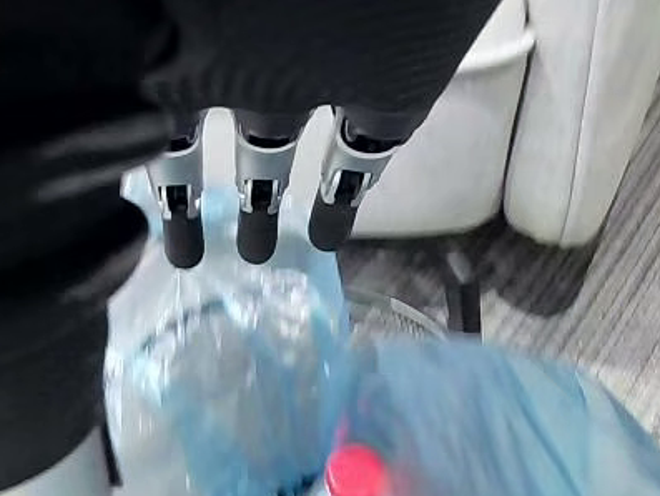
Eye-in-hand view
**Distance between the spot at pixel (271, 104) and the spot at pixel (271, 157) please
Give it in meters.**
Approximately 0.067 m.

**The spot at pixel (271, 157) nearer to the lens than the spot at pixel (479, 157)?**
Yes.

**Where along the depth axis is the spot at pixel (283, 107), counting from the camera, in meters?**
Approximately 0.081 m.

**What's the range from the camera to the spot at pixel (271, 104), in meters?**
Approximately 0.080 m.

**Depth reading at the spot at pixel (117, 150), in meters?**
Approximately 0.053 m.

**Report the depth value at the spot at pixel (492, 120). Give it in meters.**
Approximately 0.356 m.

